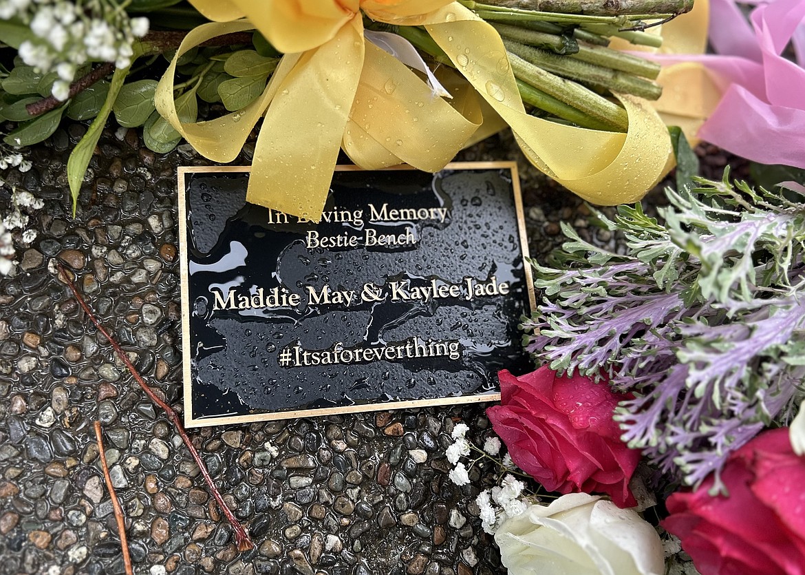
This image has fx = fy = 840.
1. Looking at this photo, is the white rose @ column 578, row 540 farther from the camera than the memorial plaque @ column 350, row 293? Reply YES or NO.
NO
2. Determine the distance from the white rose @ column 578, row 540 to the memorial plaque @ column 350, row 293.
0.142 meters
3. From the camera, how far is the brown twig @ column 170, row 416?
0.356 meters
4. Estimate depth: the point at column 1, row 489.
0.340 meters
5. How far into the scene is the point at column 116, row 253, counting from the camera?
0.368 meters
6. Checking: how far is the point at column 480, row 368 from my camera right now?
0.382 meters
